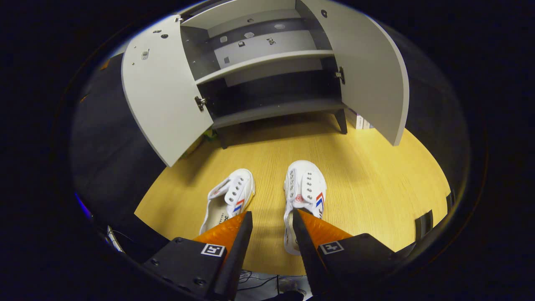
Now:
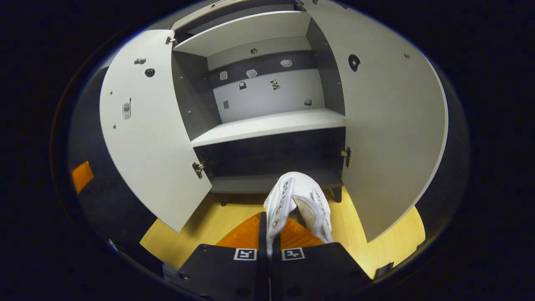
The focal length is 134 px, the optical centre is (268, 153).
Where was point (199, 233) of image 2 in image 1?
[197, 180]
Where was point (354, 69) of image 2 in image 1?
[326, 16]
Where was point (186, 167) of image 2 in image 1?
[189, 100]
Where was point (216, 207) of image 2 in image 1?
[217, 151]
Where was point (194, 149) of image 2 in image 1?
[198, 86]
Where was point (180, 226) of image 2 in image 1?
[175, 158]
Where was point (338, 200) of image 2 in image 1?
[344, 131]
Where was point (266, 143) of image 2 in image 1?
[265, 90]
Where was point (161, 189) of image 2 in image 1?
[163, 113]
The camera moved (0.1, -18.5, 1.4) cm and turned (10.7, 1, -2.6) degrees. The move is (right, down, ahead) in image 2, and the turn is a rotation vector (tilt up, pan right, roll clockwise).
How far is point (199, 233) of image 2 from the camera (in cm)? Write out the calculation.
Match in image 1: (197, 180)
Lens distortion: too large to triangulate
Depth ≈ 39.5 cm
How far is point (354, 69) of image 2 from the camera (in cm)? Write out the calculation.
Match in image 1: (326, 16)
Lens distortion: too large to triangulate
Depth ≈ 16.6 cm
